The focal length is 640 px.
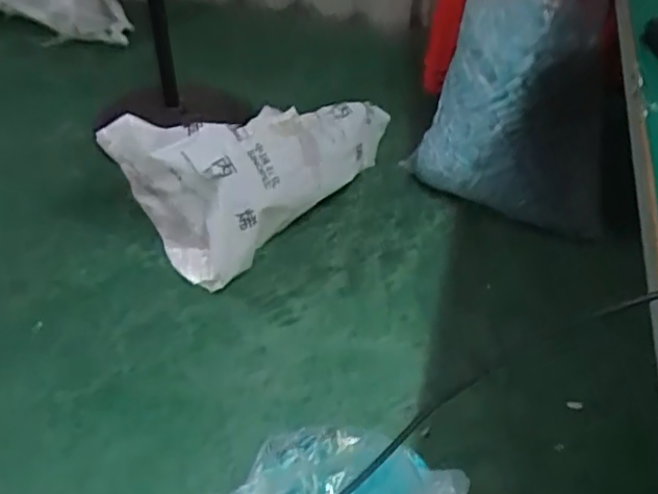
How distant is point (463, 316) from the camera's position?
1341 mm

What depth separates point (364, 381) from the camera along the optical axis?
3.953 ft

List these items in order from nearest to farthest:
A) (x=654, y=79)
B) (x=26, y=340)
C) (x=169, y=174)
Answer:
1. (x=654, y=79)
2. (x=169, y=174)
3. (x=26, y=340)

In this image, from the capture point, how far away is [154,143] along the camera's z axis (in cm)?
120.2

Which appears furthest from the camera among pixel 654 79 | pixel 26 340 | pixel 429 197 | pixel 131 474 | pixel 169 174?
pixel 429 197

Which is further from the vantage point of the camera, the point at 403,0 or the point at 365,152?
the point at 403,0

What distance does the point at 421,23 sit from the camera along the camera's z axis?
2089 mm

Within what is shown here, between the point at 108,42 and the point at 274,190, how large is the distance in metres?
0.937

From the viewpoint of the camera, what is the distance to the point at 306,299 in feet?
4.450

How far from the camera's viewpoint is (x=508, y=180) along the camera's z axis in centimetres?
144.4

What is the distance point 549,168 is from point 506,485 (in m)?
0.697

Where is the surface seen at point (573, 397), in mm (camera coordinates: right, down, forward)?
(451, 278, 1155)

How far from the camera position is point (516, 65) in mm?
1272

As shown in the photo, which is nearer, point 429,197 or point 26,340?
point 26,340

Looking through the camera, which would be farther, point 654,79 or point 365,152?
point 365,152

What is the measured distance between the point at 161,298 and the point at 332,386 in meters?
0.431

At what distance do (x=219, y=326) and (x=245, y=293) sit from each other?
0.092 metres

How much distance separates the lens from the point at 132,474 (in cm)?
109.4

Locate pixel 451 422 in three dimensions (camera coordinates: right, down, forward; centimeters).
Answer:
(21.8, 31.3, 112.7)

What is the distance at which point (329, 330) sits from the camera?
131.1 centimetres

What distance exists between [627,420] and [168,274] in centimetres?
95.5

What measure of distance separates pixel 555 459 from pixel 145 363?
805 millimetres

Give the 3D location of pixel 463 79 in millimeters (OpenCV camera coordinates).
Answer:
(286, -354, 1337)
